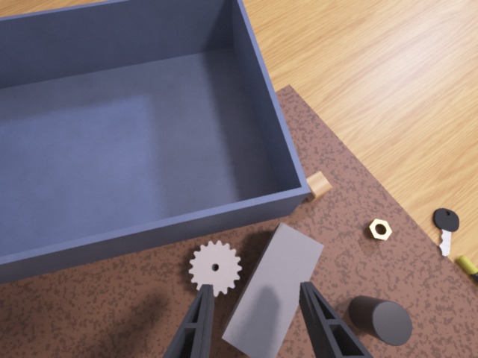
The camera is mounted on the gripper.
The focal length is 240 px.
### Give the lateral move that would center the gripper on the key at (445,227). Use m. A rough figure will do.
right by 0.17 meters

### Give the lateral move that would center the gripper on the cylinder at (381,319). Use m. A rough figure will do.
right by 0.08 meters

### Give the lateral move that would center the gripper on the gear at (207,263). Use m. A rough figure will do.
left by 0.03 meters

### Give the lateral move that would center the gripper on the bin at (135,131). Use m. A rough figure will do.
left by 0.11 meters

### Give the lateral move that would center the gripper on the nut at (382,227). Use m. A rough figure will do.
right by 0.12 meters

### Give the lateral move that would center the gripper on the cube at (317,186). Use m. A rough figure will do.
right by 0.06 meters

